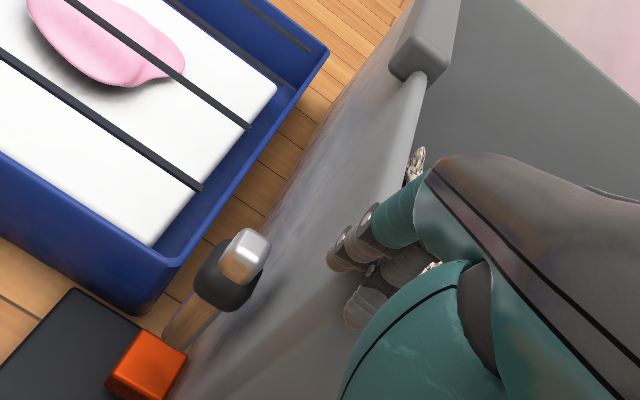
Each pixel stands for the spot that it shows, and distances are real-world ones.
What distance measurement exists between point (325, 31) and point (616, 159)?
2.366ft

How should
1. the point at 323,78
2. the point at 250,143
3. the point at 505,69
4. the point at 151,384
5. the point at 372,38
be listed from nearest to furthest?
the point at 151,384 < the point at 250,143 < the point at 505,69 < the point at 323,78 < the point at 372,38

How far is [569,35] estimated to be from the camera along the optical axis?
84.23 inches

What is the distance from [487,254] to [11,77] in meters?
0.650

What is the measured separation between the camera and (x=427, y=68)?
0.387 m

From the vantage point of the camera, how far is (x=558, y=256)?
71 mm

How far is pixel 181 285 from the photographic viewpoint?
59.7 cm

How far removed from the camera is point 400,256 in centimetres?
19.4

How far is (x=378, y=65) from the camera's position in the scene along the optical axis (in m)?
0.660

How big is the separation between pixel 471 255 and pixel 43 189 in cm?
44.9

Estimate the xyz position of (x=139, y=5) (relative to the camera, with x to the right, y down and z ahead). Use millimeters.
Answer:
(-294, -317, 799)

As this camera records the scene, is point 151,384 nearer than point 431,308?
No

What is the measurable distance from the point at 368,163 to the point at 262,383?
0.501ft

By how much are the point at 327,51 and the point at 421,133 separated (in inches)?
9.96

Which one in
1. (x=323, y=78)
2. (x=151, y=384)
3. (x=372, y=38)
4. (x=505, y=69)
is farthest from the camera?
(x=372, y=38)

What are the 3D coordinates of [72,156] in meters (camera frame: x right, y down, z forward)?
(-0.284, -0.050, 0.561)

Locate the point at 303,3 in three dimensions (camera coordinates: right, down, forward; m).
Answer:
(-0.043, -0.509, 1.268)

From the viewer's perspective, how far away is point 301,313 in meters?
0.256

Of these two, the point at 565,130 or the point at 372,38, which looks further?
the point at 372,38

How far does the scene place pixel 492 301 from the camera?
0.262 ft

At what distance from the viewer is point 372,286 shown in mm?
201

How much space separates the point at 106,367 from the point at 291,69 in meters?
0.659

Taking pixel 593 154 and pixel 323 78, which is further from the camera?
pixel 323 78
